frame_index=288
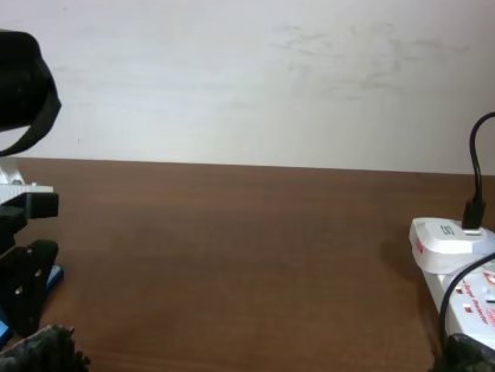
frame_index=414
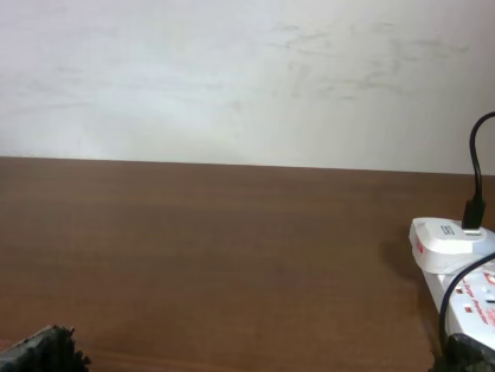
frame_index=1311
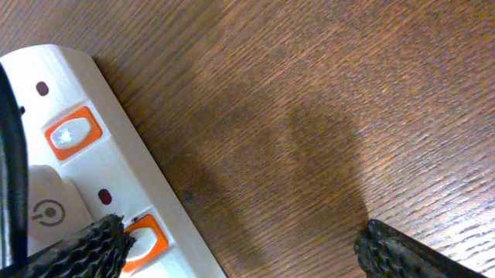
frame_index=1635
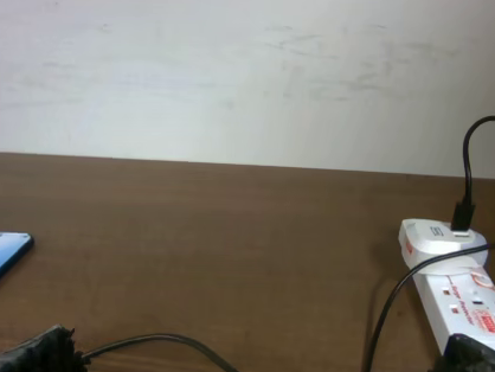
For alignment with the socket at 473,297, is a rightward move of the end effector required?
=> yes
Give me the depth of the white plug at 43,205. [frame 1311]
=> 8.2 cm
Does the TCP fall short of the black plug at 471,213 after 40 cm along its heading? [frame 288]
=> no
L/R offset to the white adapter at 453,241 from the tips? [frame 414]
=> right: 17.0 cm
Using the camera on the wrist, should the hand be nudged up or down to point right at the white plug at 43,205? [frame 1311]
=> up
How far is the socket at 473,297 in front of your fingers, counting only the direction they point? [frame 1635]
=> 19.5 cm
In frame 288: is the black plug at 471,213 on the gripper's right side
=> yes
